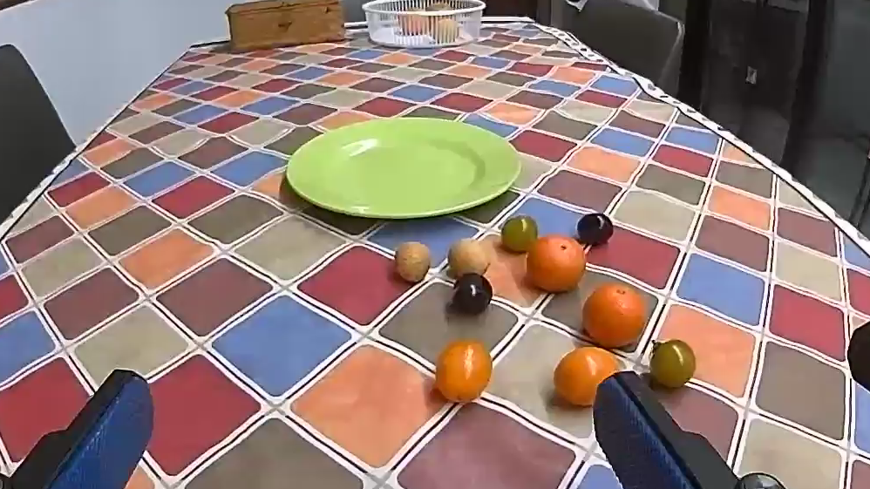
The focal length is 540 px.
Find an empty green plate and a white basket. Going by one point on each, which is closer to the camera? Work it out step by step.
Empty green plate: at (402, 165), depth ~ 53.4 cm
White basket: at (424, 21), depth ~ 100.1 cm
Depths: 53.4 < 100.1
Closer to the camera: empty green plate
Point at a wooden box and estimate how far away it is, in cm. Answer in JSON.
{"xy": [286, 21], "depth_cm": 109.8}
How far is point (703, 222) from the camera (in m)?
0.417
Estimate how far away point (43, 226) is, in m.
0.486
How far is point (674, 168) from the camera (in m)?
0.510
